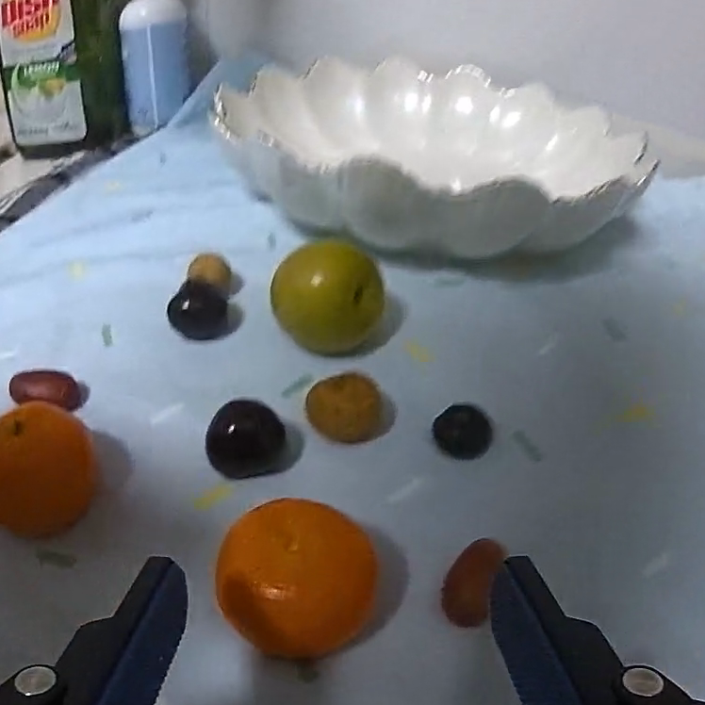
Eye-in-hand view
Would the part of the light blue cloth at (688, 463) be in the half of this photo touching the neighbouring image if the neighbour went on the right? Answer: yes
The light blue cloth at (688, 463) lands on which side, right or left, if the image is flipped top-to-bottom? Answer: right
